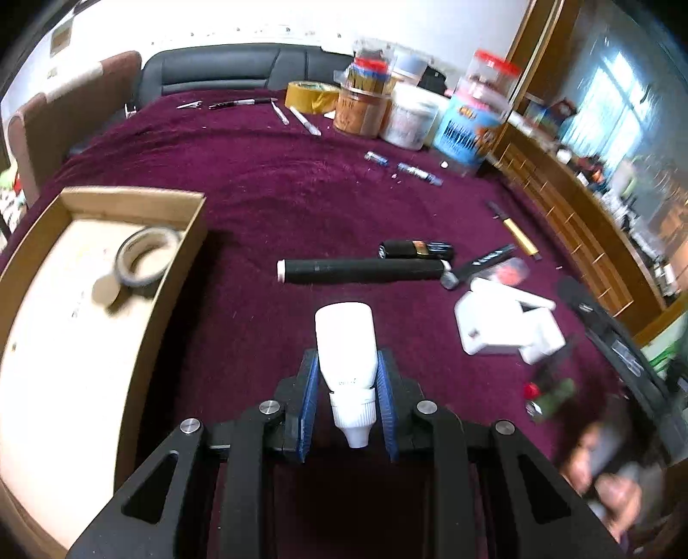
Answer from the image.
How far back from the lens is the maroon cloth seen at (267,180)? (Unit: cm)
That's 25.6cm.

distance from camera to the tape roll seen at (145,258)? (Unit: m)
Around 0.163m.

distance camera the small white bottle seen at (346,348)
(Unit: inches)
Around 4.3in.

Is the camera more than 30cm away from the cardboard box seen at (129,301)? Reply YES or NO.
NO.

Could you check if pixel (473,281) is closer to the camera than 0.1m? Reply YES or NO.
NO.

